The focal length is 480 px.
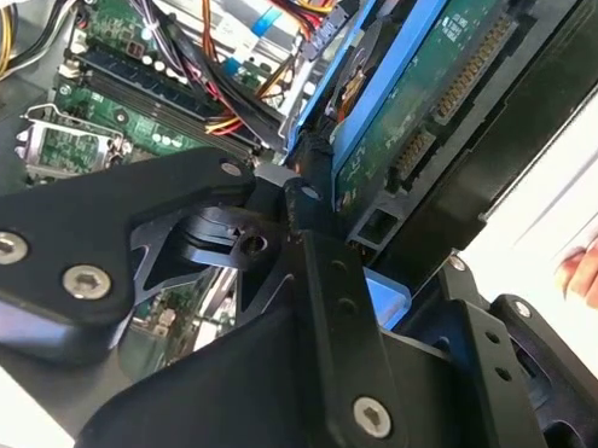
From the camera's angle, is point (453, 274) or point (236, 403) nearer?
point (236, 403)

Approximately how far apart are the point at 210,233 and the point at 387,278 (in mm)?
44

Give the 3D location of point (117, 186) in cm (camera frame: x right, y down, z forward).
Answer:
(-3.2, -0.7, 8.7)

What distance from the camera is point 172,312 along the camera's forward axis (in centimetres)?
45.2

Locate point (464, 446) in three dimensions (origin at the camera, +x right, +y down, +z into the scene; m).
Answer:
(0.025, 0.034, 0.073)

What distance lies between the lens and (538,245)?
16.89 inches

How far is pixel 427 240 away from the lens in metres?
0.112

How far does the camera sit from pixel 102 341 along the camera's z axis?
6.5 cm

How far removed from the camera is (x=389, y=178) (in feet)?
0.347

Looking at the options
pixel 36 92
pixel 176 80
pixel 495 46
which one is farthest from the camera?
pixel 36 92

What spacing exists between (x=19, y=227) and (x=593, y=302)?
16.93 inches

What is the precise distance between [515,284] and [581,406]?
39.3 cm

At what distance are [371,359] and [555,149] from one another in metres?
0.374

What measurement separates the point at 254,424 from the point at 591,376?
0.078 m

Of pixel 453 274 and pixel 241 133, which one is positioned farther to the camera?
pixel 241 133

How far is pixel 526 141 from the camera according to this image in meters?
0.095

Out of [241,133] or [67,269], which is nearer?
[67,269]

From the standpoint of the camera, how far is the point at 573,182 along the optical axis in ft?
1.289

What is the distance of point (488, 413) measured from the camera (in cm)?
7.2

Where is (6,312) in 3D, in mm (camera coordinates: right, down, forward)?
(-36, 11, 60)

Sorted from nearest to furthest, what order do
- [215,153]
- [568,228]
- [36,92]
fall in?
[215,153] → [36,92] → [568,228]

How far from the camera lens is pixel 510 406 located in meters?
0.075
